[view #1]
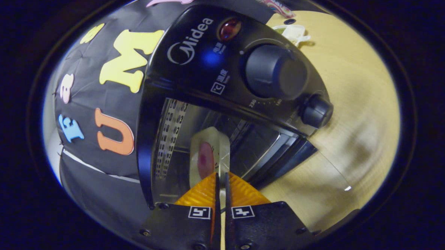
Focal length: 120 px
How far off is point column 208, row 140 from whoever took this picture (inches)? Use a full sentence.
In this image, the depth of point column 208, row 140 is roughly 7.5 inches.
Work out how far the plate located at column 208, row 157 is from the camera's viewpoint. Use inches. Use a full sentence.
In this image, the depth of the plate located at column 208, row 157 is roughly 7.0 inches.
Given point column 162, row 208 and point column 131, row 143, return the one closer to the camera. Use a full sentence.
When point column 162, row 208 and point column 131, row 143 are compared by distance to the camera, the closer is point column 162, row 208.
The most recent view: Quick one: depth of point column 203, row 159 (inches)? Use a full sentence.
The depth of point column 203, row 159 is 7.6 inches.
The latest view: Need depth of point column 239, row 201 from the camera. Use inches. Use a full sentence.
The range from the camera to point column 239, row 201 is 3.1 inches.
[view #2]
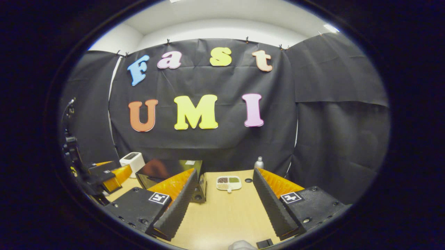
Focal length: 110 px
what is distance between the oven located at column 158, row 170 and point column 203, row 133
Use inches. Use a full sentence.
The oven located at column 158, row 170 and point column 203, row 133 sit about 18.6 inches from each other.
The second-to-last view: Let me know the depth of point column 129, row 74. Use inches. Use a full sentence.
The estimated depth of point column 129, row 74 from the camera is 14.5 inches.
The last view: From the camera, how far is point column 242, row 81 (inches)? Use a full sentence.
Measured from the camera, point column 242, row 81 is 32.2 inches away.
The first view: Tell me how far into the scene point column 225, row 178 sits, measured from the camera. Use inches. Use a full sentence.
Relative to the camera, point column 225, row 178 sits at a depth of 5.0 inches.
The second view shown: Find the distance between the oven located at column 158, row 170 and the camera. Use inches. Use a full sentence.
Relative to the camera, the oven located at column 158, row 170 sits at a depth of 17.9 inches.
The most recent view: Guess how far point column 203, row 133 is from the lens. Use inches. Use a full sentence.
The distance from the camera to point column 203, row 133 comes out to 33.3 inches.
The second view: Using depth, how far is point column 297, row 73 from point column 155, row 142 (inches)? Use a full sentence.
The distance from point column 297, row 73 to point column 155, row 142 is 56.5 inches.
